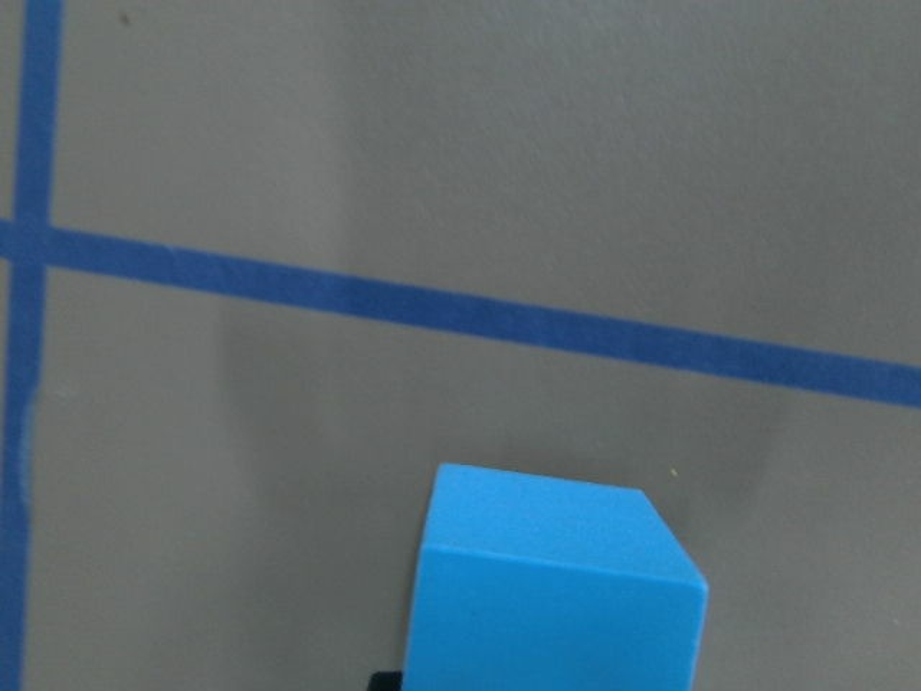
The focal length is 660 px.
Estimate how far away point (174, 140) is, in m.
0.191
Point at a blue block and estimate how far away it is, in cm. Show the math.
Pixel: (557, 583)
Opposite edges: (416, 575), (704, 612)
Span in pixels = √((704 - 416)² + (612 - 575)²) = 290 px
Actual span ≈ 5.2 cm
Distance = focal length × actual span / span in pixels = 660 × 5.2 / 290 = 11.8 cm
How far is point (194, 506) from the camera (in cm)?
19.9
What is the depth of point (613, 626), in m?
0.119
